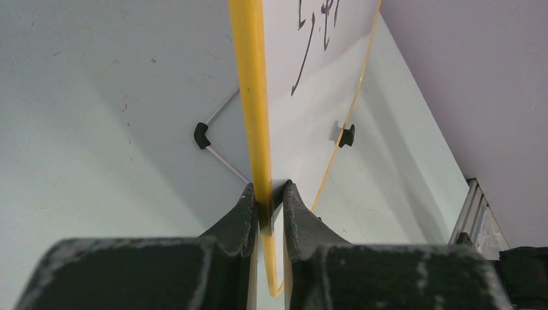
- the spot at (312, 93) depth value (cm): 13.6
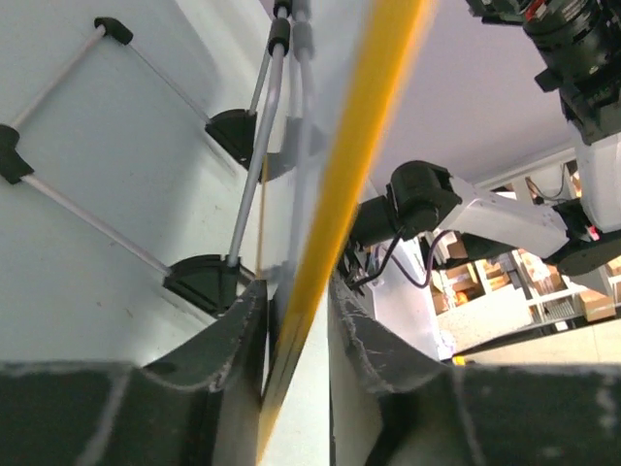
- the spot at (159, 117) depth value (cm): 29.2
